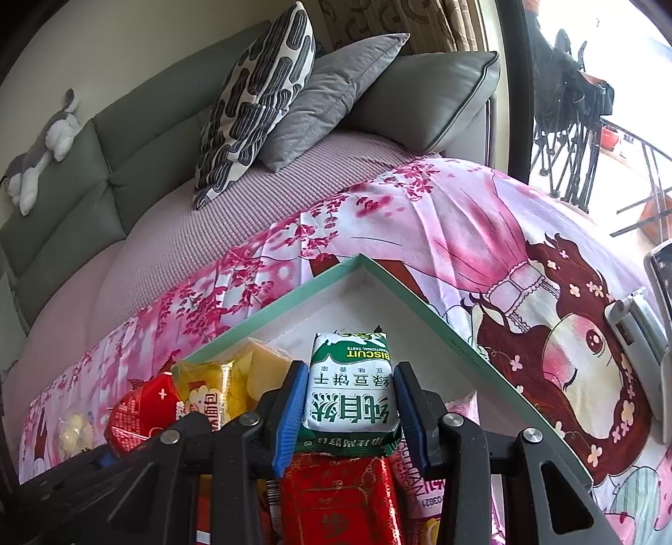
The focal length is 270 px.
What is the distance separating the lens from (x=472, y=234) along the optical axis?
0.773ft

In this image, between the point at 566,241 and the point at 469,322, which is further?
the point at 566,241

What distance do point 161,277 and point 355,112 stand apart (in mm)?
473

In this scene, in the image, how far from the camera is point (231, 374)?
15.5 centimetres

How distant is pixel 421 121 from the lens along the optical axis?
401mm

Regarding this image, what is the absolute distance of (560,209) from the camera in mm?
228

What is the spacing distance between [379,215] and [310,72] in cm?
35.2

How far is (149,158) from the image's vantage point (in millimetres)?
682

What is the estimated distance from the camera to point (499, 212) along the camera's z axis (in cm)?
24.7

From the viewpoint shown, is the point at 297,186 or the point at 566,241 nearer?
the point at 566,241

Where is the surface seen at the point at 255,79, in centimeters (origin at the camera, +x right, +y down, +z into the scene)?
(-13.1, -31.3, 34.5)

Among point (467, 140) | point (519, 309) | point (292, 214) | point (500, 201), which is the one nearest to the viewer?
point (519, 309)

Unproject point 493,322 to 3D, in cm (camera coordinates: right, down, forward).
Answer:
(11.2, 3.4, 16.9)

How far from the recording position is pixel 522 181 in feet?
2.655

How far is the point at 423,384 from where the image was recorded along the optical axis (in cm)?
15.2

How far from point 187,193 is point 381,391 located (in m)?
0.633

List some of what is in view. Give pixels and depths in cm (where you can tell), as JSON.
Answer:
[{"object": "stand", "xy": [639, 347]}, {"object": "red patterned packet", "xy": [339, 507], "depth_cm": 8.4}, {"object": "green-and-white biscuit packet", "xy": [350, 383], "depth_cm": 10.8}]

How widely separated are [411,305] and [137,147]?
100.1cm
